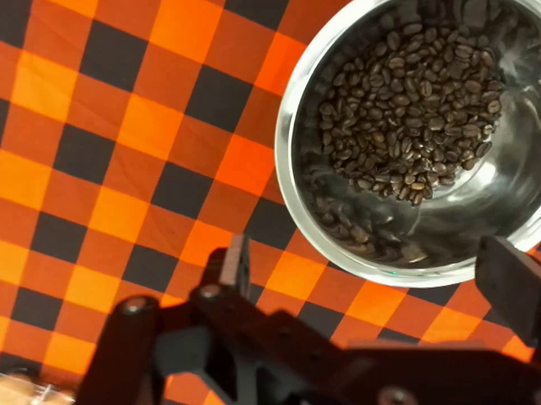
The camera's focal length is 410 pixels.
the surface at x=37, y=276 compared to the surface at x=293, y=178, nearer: surface at x=293, y=178
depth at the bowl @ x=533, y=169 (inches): 11.1
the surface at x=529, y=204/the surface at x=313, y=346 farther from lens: surface at x=529, y=204
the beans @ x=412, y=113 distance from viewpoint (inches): 11.2
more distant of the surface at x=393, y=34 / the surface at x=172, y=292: surface at x=172, y=292
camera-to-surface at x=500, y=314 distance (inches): 5.6
